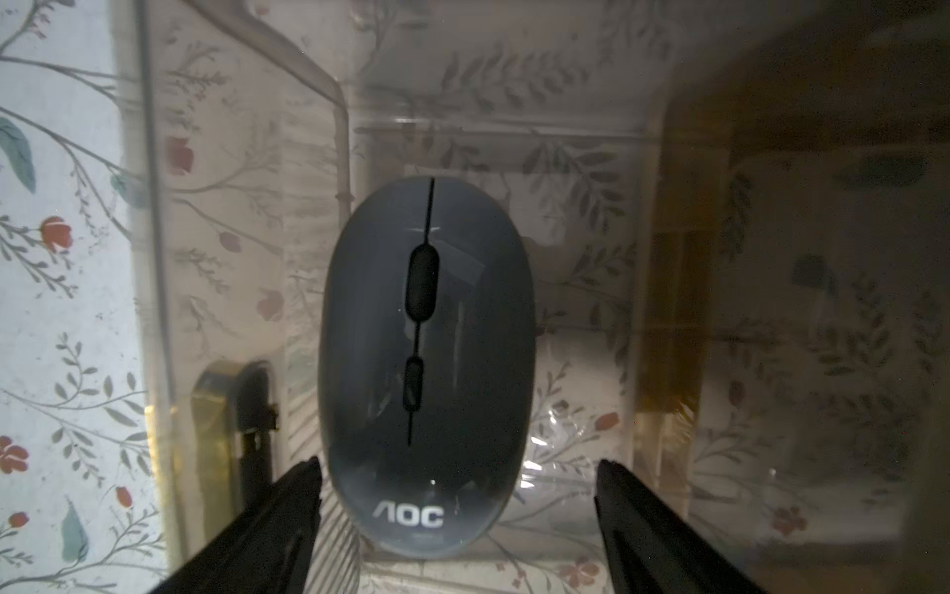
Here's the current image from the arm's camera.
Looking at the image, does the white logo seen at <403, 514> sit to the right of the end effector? no
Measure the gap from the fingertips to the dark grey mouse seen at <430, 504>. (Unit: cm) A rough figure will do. 2 cm
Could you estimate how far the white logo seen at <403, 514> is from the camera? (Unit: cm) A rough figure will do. 8 cm
